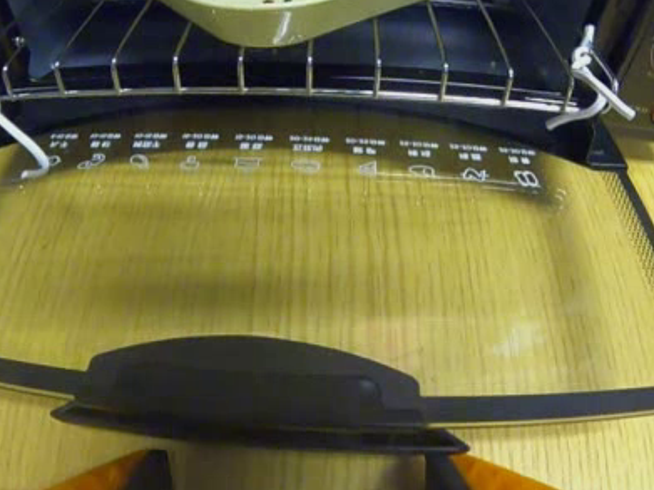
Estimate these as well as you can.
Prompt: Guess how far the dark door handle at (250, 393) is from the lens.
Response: 125 millimetres

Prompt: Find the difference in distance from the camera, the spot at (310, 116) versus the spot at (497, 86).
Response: 52 millimetres

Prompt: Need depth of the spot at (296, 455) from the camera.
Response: 160 millimetres

